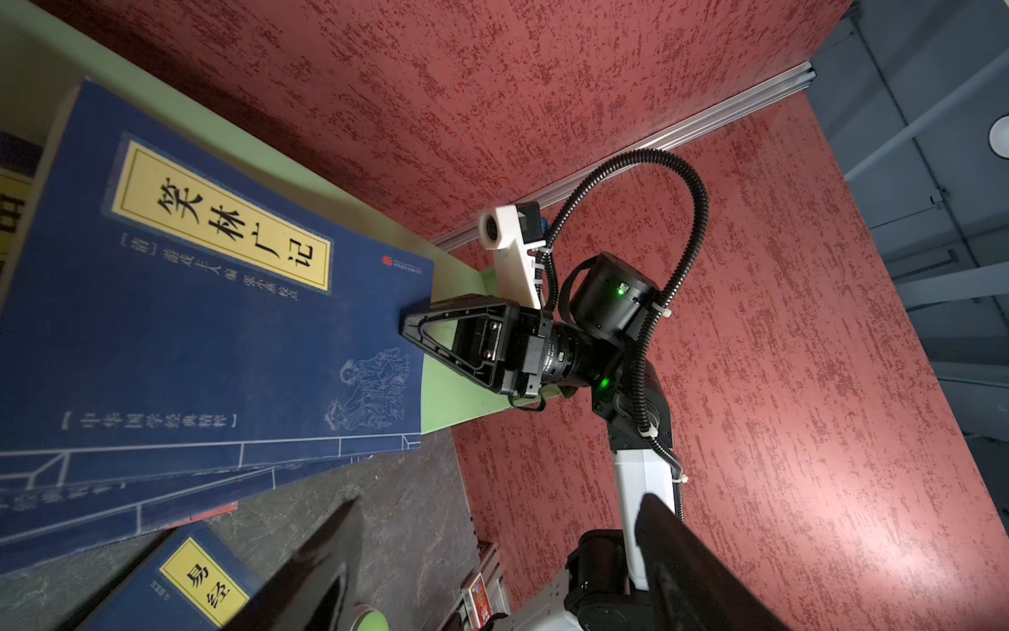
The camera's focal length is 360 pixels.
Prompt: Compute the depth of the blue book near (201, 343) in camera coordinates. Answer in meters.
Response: 0.14

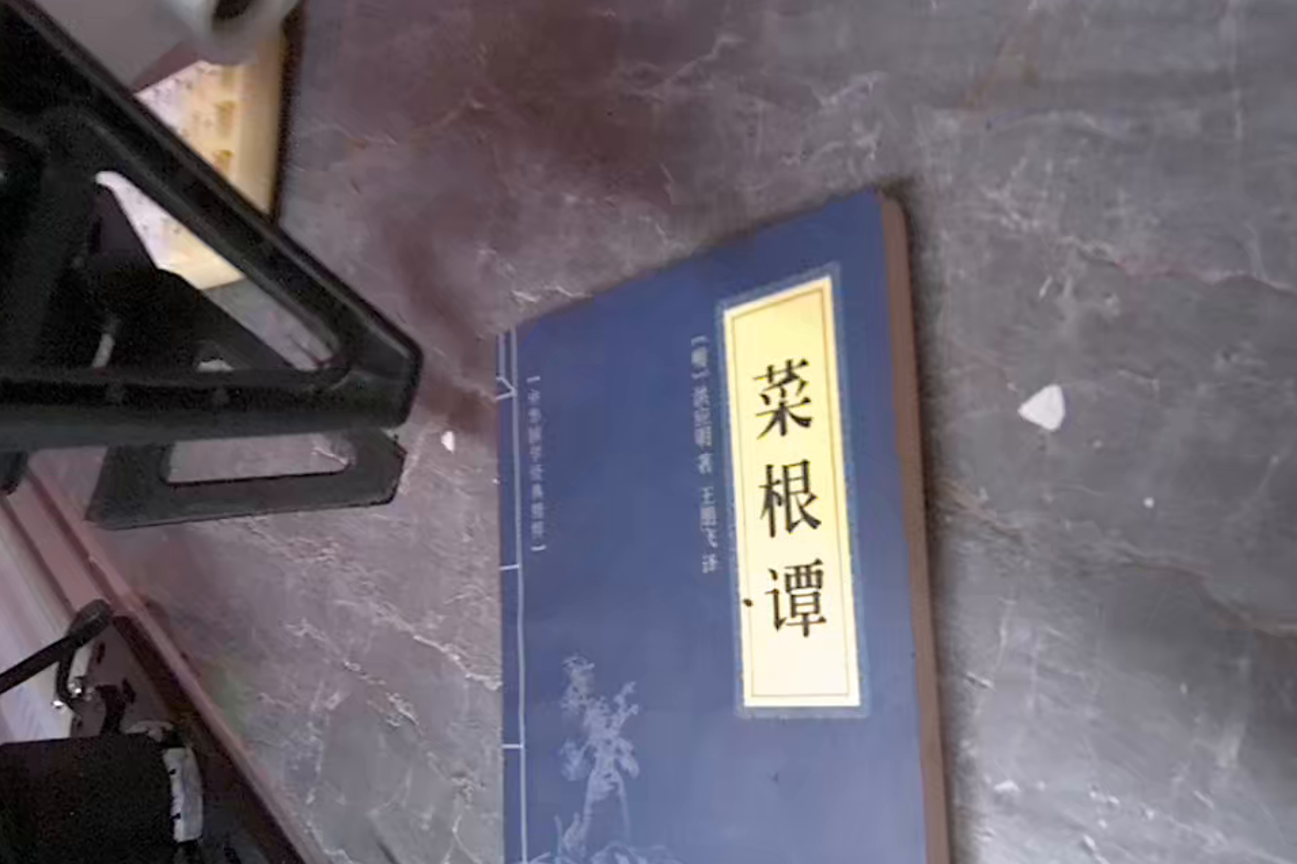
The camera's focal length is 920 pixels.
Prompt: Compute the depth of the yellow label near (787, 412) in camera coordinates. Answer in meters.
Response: 0.22

